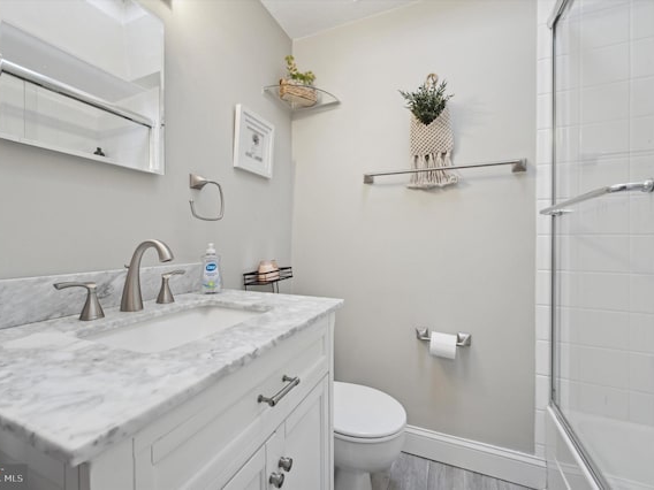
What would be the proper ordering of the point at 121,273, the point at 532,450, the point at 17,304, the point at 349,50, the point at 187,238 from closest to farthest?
the point at 17,304
the point at 121,273
the point at 187,238
the point at 532,450
the point at 349,50

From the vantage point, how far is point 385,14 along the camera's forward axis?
5.76 feet

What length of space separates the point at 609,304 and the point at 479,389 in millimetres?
672

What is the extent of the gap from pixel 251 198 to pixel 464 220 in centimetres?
107

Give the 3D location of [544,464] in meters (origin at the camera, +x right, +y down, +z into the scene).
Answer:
(0.97, 0.98, 1.45)

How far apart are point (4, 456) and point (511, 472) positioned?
6.04 feet

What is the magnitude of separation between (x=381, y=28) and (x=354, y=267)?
1.34m

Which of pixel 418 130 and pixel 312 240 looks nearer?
pixel 418 130

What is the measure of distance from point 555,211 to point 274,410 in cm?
133

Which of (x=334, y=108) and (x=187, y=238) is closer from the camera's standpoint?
(x=187, y=238)

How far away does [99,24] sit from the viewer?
3.01ft

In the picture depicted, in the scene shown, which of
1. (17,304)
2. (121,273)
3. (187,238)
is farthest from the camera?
(187,238)

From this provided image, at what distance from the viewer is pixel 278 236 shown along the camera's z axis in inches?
72.2

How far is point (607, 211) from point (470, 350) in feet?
2.66

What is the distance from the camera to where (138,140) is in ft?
3.35

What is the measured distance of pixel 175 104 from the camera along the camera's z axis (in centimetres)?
118

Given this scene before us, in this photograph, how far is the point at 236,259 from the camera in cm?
150

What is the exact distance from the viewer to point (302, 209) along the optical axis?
194cm

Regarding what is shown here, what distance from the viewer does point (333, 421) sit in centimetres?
117

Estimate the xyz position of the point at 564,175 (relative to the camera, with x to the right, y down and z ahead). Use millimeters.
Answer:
(996, -293, 1363)

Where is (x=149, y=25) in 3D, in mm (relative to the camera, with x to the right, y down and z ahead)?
(-604, -743, 1048)

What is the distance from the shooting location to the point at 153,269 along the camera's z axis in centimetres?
105

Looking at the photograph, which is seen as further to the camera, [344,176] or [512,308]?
[344,176]
